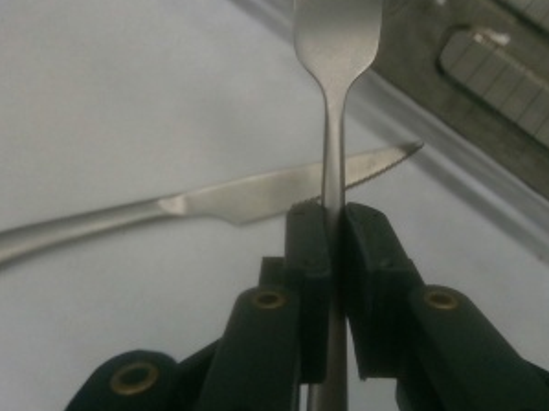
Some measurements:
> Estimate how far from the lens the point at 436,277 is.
It's about 17.8 centimetres away.
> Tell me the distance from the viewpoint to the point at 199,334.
The point at 199,334 sits about 18.0 centimetres away.
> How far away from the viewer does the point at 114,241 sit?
That's 19.1 centimetres.
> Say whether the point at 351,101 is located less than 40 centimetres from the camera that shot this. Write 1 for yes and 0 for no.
1
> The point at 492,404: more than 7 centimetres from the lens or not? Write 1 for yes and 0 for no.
0
